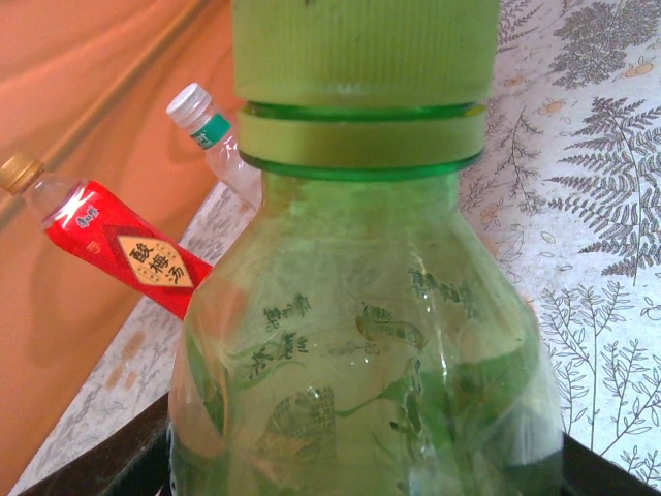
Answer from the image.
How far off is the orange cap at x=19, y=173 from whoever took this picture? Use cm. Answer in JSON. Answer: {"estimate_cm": 28.3}
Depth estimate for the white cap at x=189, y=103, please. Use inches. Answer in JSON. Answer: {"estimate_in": 13.9}
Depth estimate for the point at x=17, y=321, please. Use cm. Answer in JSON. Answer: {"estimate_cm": 49.1}
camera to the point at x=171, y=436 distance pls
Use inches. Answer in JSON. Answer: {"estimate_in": 2.7}
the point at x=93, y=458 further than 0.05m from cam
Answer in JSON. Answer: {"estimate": true}
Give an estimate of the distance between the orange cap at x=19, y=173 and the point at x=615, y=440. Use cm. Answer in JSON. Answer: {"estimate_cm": 38.8}
